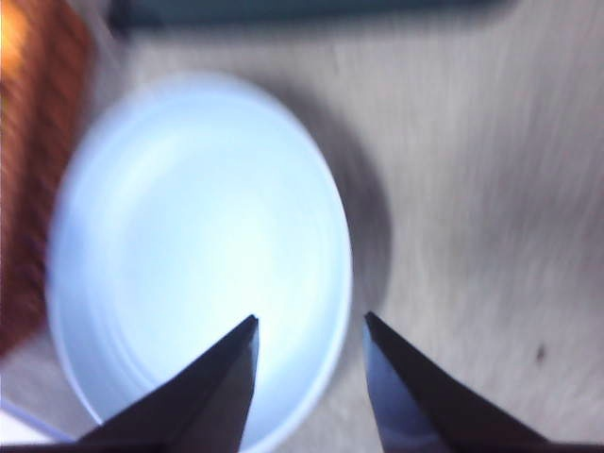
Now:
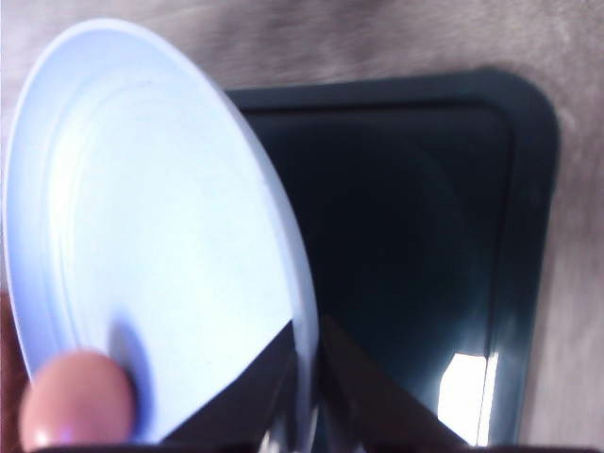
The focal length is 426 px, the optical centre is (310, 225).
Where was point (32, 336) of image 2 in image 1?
out of view
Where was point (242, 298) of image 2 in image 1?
out of view
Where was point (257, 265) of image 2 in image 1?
out of view
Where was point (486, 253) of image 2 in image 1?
out of view
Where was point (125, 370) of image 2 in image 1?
out of view
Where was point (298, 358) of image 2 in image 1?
on the gripper
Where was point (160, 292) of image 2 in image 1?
out of view
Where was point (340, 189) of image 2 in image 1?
out of view
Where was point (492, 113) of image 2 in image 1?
out of view
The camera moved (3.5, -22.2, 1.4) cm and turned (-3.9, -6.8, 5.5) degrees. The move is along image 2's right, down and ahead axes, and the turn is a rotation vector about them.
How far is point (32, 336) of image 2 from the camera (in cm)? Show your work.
Match in image 1: out of view, so can't triangulate
Estimated depth ≈ 21.2 cm
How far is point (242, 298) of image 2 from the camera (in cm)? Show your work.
Match in image 1: out of view, so can't triangulate
Estimated depth ≈ 14.3 cm
